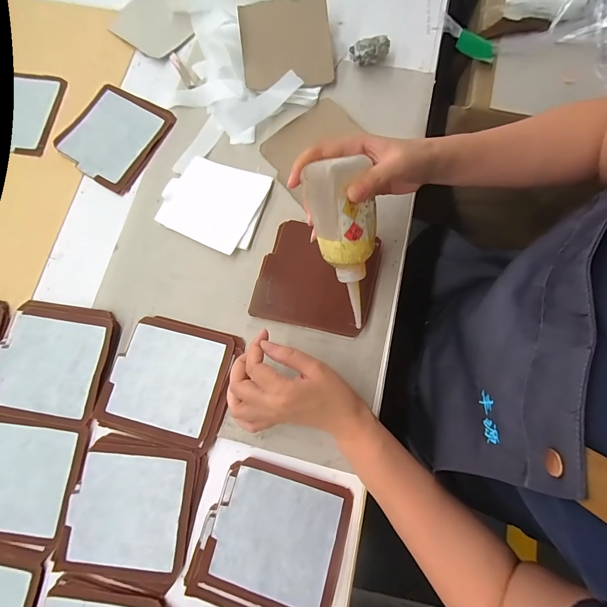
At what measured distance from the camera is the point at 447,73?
1.792ft

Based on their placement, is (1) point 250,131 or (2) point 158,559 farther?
(1) point 250,131

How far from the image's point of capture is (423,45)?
0.460m

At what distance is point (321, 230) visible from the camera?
30.1cm

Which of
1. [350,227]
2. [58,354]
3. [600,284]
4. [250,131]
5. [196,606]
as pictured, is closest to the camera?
[600,284]

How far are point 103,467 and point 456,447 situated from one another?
0.369 metres

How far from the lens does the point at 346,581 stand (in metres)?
0.313

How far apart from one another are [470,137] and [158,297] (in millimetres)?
398

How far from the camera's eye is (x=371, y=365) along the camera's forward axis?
0.364 m

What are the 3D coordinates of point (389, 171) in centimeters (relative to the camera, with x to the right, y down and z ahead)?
(7.8, -12.0, 28.6)

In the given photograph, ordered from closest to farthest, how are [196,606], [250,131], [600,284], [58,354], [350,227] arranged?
[600,284] → [350,227] → [196,606] → [58,354] → [250,131]

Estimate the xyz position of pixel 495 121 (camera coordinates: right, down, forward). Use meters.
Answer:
(0.283, -0.268, 0.463)

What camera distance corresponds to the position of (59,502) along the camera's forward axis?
1.126 feet

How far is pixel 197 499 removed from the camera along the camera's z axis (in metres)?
0.344

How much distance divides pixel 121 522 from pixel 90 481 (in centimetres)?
5.6

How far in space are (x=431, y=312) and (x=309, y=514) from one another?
34.7 cm

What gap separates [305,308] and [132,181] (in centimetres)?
29.6

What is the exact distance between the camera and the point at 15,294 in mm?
400

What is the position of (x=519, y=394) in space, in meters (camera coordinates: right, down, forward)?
(0.150, 0.063, 0.219)

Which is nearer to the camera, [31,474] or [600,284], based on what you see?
[600,284]

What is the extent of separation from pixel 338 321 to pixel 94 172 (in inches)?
15.26

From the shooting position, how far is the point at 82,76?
0.469 metres

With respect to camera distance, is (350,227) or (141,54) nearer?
(350,227)
